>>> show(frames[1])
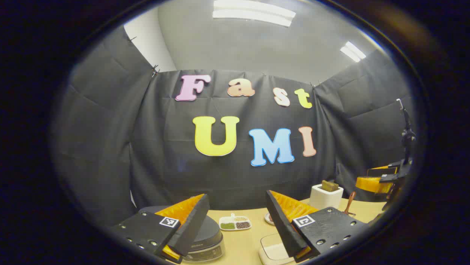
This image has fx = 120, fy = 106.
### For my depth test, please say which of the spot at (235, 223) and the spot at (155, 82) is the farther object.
My answer is the spot at (155, 82).

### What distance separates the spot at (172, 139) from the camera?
I'd estimate 83.2 cm.

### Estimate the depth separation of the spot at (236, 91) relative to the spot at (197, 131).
The gap is 21.6 cm.

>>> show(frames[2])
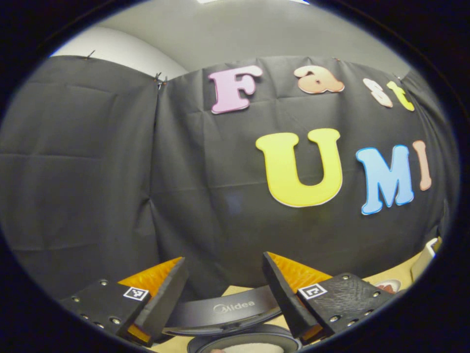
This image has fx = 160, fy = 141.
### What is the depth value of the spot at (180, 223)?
Maybe 63.9 cm.

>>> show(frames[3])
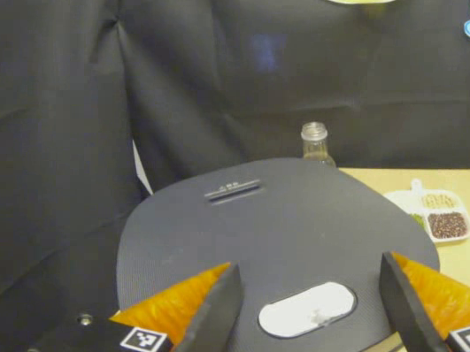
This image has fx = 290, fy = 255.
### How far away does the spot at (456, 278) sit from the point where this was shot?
The depth is 28.9 cm.

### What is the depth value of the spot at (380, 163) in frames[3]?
It's about 68.9 cm away.

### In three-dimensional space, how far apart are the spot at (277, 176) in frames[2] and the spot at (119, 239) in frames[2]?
Roughly 70.5 cm.

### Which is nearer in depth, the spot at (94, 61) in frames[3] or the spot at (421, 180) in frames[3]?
Going with the spot at (421, 180) in frames[3].

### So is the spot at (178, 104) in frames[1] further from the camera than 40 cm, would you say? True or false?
True

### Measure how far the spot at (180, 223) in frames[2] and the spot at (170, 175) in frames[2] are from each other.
They're about 25.4 cm apart.

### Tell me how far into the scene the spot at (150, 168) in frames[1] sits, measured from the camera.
68.9 cm from the camera.

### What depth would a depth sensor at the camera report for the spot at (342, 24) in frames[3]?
Looks like 54.1 cm.

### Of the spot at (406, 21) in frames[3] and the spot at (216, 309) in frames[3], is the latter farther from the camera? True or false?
False

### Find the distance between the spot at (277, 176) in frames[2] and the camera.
I'd say 60.7 cm.

